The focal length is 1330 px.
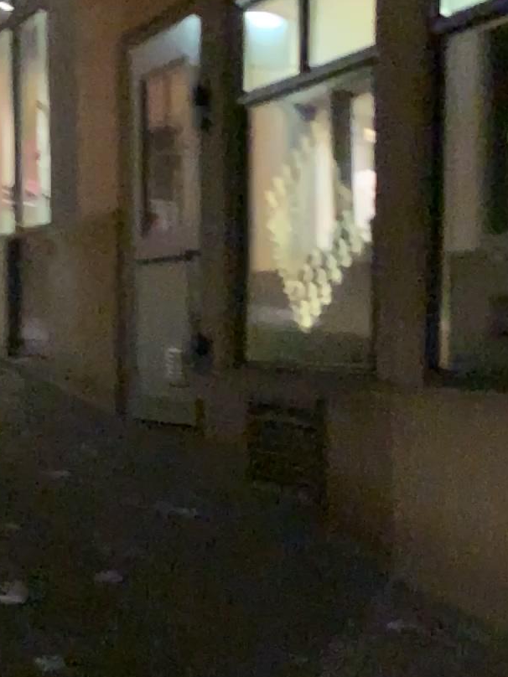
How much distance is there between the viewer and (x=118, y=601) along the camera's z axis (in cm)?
406

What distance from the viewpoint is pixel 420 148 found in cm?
445

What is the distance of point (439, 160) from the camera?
175 inches

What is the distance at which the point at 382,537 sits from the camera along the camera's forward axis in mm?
4553

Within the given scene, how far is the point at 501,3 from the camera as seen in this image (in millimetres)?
4040

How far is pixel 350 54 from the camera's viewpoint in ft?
15.8
